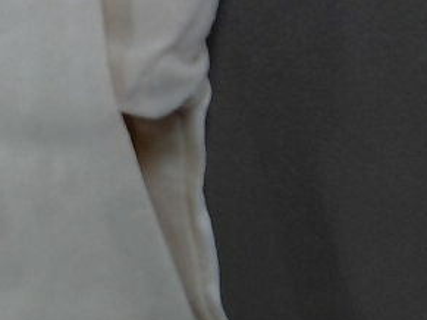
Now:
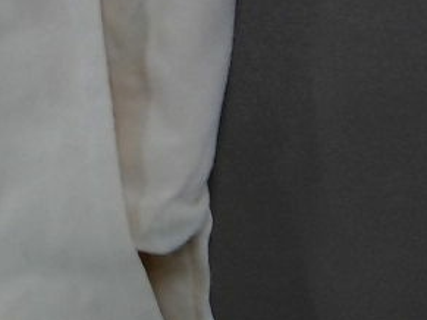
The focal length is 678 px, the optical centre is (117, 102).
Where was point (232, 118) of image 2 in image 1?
out of view
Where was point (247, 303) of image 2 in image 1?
[245, 191]
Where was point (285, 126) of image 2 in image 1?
out of view
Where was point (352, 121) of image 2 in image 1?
out of view
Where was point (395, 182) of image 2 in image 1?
[425, 51]
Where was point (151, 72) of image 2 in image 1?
out of view
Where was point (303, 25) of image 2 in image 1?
out of view
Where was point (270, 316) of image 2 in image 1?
[271, 207]
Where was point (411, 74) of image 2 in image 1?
out of view
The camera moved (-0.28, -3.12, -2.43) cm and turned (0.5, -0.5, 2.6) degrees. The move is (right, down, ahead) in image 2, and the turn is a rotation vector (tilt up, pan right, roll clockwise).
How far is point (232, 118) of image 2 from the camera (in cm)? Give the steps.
In image 1: out of view, so can't triangulate
Estimated depth ≈ 16.8 cm
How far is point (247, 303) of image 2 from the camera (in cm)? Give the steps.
In image 1: (245, 191)
Lens distortion: small
Corrected for the turn = (245, 191) rotated by (-0.5, 0.5, -2.6) degrees = (255, 191)
Disparity in y = 191 - 303 = -112 px
Pixels from centre = 191 - 102 = 89 px
Depth = (focal length * move down - pixels from centre * move ahead) / disparity = (678 * (-3.12) - 89 * (-2.43)) / (-112) = (-2115.36 - (-216.27)) / (-112) = -1899.09 / (-112) = 17.0 cm
